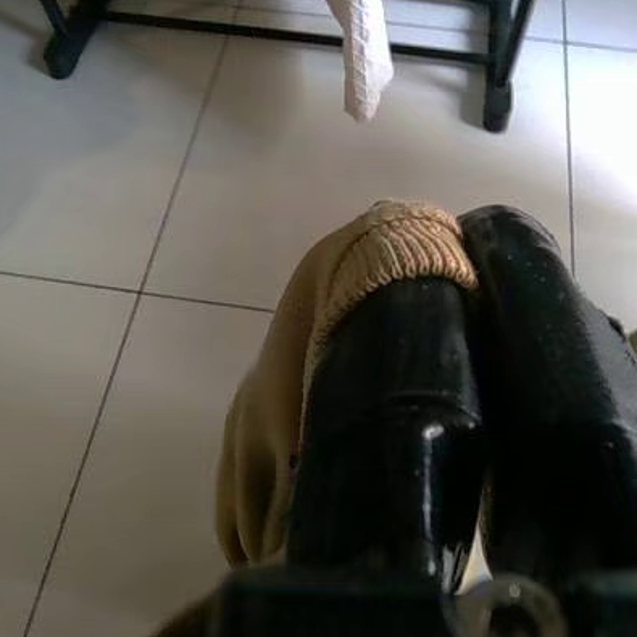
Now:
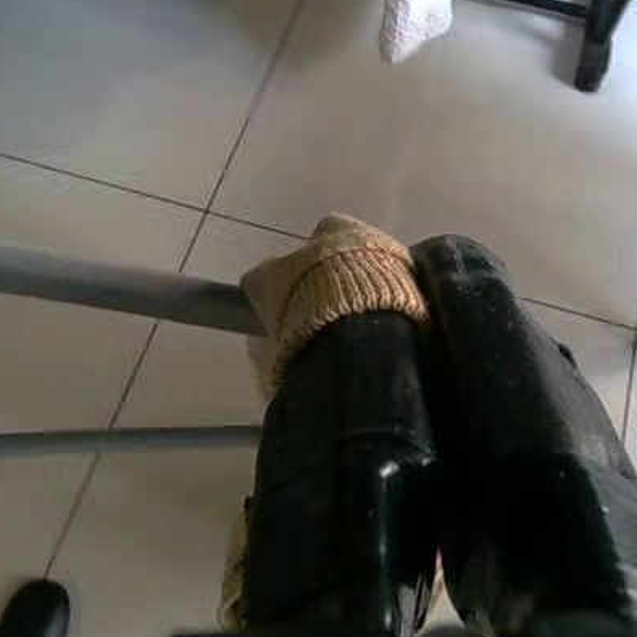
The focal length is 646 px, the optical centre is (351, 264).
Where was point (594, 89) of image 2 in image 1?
[502, 129]
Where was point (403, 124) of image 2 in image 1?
[327, 183]
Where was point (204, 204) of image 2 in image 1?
[136, 285]
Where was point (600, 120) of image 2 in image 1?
[514, 157]
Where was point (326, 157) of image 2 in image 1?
[255, 223]
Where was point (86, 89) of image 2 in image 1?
[5, 185]
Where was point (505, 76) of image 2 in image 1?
[418, 126]
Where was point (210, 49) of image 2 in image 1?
[128, 132]
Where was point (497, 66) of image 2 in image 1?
[409, 118]
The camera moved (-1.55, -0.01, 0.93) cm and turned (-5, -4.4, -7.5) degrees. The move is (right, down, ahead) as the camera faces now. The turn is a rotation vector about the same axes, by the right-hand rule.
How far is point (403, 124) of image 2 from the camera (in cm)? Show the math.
Same point in image 1: (327, 183)
Lens distortion: small
Without the rotation = (327, 183) rotated by (5, 4.4, 7.5) degrees = (391, 126)
Parallax in x = 391 - 403 = -12 px
Pixels from centre = 391 - 351 = 40 px
Depth = (focal length × move right - pixels from centre × move ahead) / parallax = (646 × (-1.55) - 40 × 0.93) / (-12) = (-1001.3 - 37.2) / (-12) = -1038.5 / (-12) = 86.5 cm
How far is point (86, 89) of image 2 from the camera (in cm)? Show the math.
Same point in image 1: (5, 185)
Lens distortion: small
Without the rotation = (5, 185) rotated by (5, 4.4, 7.5) degrees = (77, 90)
Parallax in x = 77 - 86 = -9 px, too small to triangulate
Depth by eye ≈ 89.6 cm
